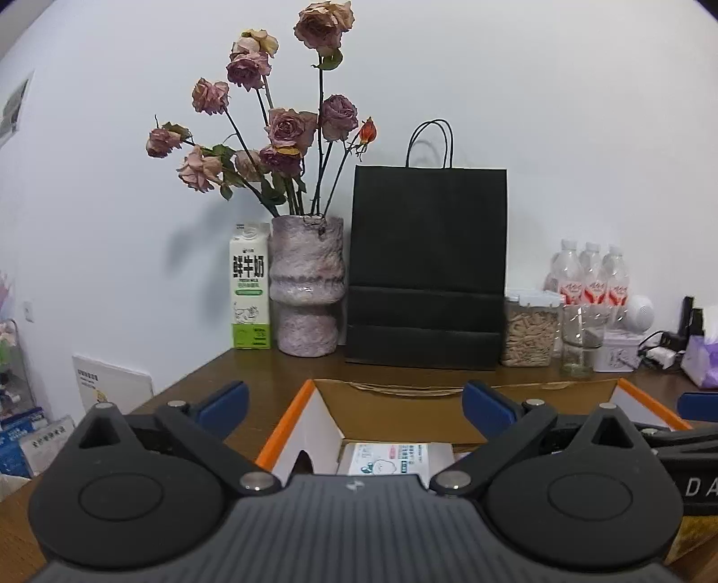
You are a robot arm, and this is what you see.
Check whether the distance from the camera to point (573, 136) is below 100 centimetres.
yes
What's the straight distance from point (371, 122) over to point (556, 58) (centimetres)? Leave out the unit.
51
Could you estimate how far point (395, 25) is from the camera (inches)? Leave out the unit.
21
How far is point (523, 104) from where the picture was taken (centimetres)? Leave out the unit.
53
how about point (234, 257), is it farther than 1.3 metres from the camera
no
